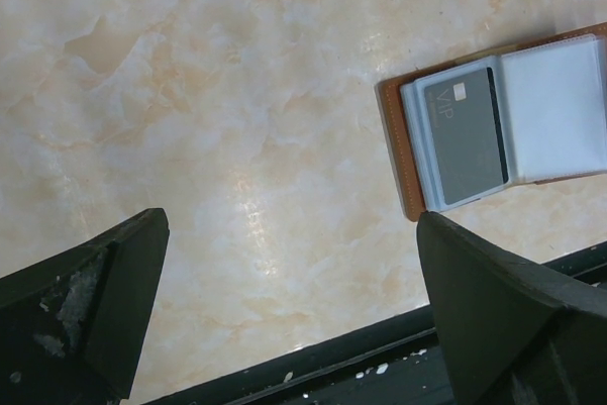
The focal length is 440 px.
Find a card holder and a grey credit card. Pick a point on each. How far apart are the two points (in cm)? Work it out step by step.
Card holder: at (575, 108), depth ≈ 28.6 cm
Grey credit card: at (462, 96), depth ≈ 29.4 cm
Offset in the image plane ≈ 7.3 cm
Depth offset = 29.4 − 28.6 = 0.8 cm
Total distance = √(offset in the image plane² + depth offset²) = √(7.3² + 0.8²) = 7.3 cm
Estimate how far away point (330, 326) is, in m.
0.328
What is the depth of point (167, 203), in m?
0.287
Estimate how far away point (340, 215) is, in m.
0.310
